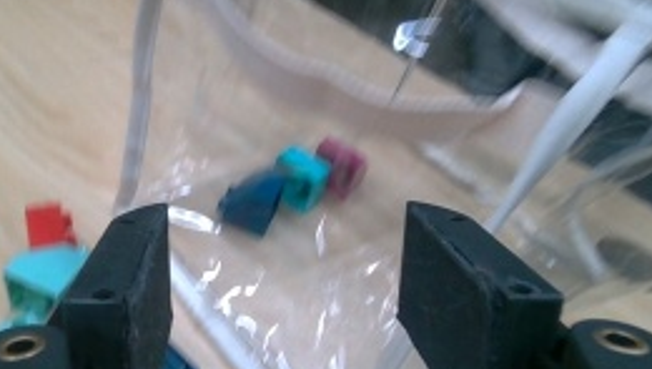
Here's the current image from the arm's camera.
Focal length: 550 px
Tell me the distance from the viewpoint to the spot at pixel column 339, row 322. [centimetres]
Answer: 30.9 cm, roughly.
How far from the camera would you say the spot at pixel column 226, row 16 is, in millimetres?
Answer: 205 mm or so.
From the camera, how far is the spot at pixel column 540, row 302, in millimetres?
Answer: Estimated at 73 mm.
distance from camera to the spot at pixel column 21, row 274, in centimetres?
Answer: 23.9 cm.
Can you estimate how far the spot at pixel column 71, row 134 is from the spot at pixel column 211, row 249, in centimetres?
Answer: My estimate is 14.3 cm.
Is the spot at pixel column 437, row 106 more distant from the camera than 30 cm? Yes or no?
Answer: no
